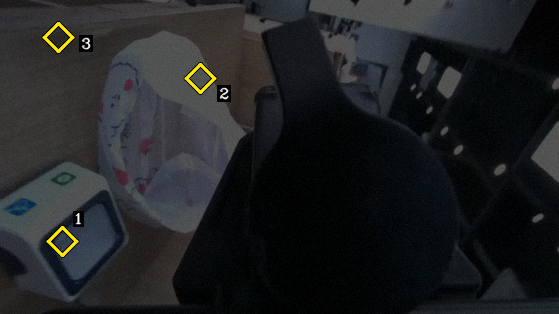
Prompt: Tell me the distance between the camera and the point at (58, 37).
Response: 27.4 cm

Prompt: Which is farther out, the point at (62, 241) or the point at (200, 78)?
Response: the point at (200, 78)

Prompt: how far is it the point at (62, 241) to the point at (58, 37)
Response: 19.6 cm

